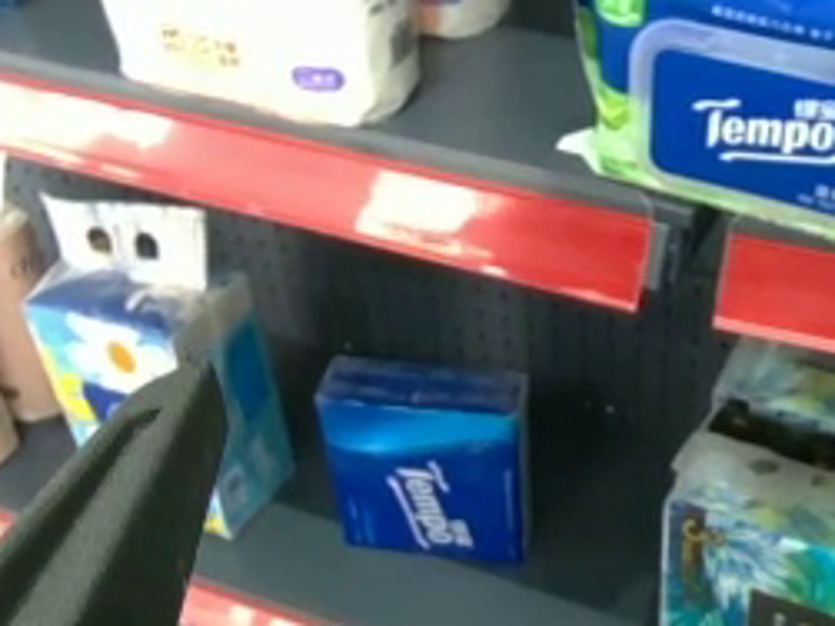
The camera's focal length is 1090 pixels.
Q1. width of the blue box at pixel column 420, row 457? No need to be exact.
A1. 15 cm

Q2. Given the blue box at pixel column 420, row 457 and the teal box at pixel column 786, row 561, return the one closer to the camera.
A2. the teal box

